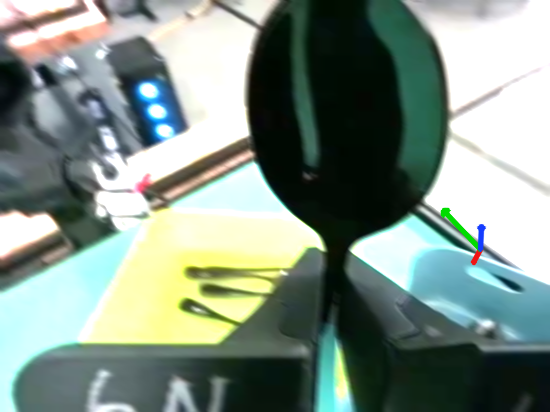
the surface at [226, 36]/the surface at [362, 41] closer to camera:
the surface at [362, 41]
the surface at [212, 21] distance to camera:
3.200m
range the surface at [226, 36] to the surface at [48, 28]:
2.073m
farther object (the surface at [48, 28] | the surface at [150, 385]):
the surface at [48, 28]
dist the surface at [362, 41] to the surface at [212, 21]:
3.527m
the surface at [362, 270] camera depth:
0.088m
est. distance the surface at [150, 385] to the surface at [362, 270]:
0.062m
